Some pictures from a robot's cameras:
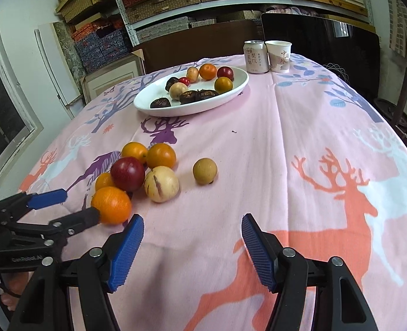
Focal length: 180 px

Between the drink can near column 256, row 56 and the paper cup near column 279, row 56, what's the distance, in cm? About 6.1cm.
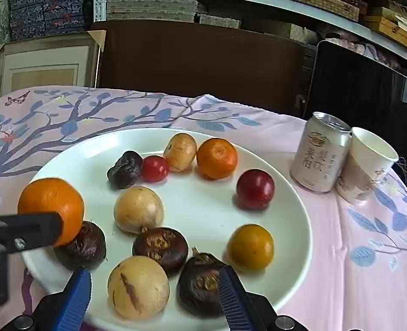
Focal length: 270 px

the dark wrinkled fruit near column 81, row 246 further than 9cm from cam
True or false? True.
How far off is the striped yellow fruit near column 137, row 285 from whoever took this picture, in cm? About 13.6cm.
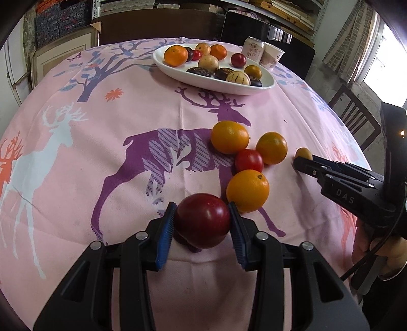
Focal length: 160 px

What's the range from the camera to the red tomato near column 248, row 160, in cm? About 14.4cm.
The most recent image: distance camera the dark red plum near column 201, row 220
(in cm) About 9.3cm.
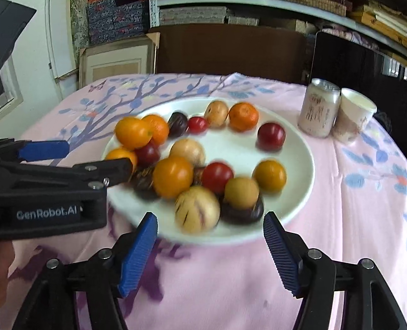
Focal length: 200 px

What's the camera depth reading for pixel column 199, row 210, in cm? About 15.3cm.
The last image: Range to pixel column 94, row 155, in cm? About 26.7cm.
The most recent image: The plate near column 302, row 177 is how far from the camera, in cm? About 19.6cm.
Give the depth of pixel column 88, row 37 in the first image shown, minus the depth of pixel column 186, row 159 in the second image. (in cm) 74.0cm.
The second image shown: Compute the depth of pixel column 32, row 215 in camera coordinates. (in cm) About 10.5cm.
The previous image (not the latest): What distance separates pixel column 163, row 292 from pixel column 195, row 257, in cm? About 4.0cm.
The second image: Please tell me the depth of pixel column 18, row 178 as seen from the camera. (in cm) About 25.4cm.
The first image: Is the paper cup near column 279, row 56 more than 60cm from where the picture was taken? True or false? False.
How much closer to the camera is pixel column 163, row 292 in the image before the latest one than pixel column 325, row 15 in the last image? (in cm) 56.1cm.
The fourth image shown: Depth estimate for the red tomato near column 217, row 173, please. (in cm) About 17.2cm.
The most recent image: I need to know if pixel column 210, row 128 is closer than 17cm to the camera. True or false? False.
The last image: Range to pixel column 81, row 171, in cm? About 8.2cm.
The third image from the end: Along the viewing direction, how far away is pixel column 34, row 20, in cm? About 105.1cm.
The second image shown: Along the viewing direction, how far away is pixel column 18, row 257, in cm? About 17.0cm.
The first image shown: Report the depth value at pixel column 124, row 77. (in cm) About 116.4cm.
